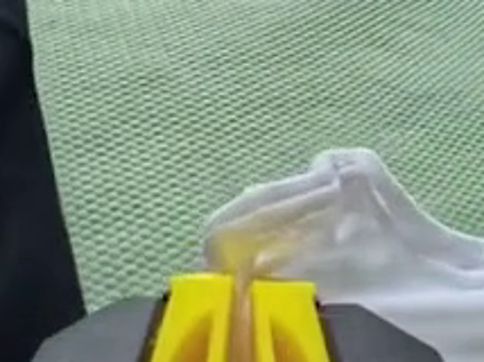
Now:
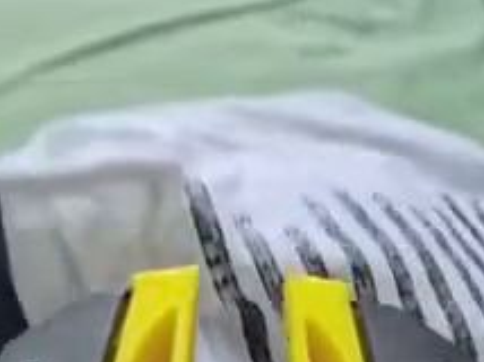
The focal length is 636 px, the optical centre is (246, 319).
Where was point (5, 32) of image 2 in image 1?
out of view
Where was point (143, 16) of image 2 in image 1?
out of view
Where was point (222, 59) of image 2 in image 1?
out of view
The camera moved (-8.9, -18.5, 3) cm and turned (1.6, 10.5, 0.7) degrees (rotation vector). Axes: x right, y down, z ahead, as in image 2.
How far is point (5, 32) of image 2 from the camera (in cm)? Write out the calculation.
Same point in image 1: out of view, so can't triangulate
Estimated depth ~ 55.8 cm
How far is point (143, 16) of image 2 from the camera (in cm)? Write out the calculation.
Same point in image 1: out of view, so can't triangulate
Estimated depth ~ 63.3 cm
